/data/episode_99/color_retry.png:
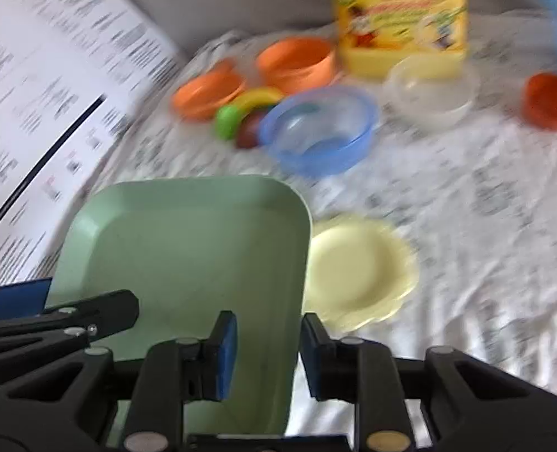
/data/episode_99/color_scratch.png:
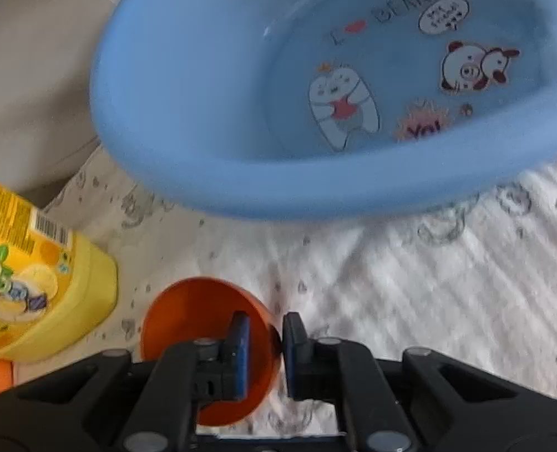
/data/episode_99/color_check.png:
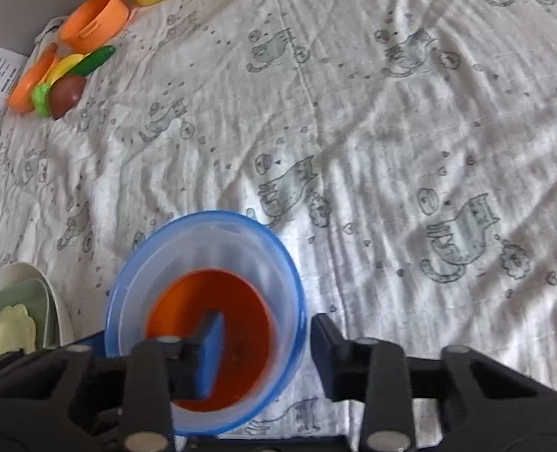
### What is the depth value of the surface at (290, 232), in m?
about 0.225 metres

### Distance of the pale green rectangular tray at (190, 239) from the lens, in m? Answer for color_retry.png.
about 0.190 metres

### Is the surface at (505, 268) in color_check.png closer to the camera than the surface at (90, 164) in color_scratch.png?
yes

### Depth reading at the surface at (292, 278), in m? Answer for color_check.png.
about 0.152 metres

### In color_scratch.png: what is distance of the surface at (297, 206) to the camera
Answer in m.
about 0.101 metres

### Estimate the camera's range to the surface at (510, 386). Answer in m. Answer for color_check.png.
about 0.071 metres

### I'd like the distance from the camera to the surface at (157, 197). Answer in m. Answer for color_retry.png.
about 0.201 metres

